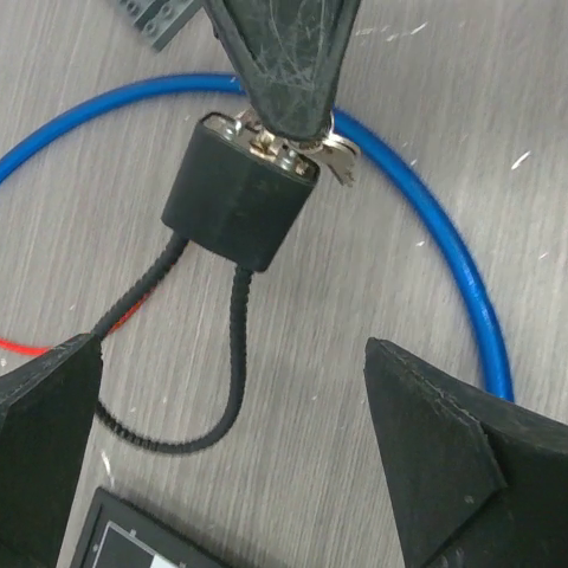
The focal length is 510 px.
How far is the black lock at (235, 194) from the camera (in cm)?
13.0
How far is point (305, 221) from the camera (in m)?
0.295
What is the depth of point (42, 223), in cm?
38.7
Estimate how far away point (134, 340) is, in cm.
33.5
